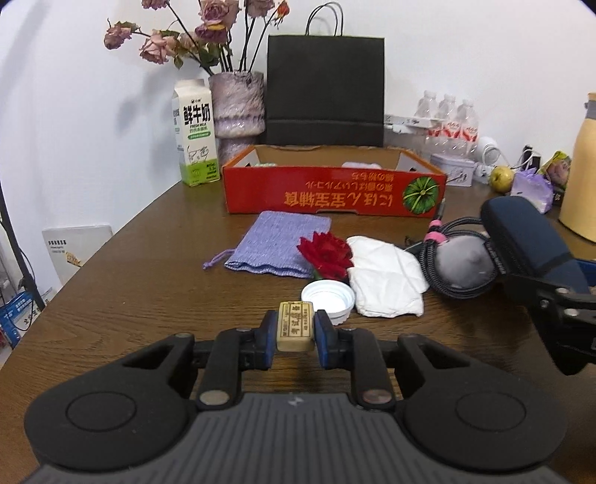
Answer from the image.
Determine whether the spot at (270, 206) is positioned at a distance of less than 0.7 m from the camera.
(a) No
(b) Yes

b

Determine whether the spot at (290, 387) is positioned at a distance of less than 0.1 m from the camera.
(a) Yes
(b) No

b

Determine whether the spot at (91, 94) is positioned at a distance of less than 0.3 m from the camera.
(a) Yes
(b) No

b

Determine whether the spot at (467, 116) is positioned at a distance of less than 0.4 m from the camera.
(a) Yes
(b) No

b

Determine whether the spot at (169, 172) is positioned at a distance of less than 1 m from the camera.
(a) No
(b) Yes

b

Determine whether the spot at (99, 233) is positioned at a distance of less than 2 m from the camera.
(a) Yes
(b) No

a

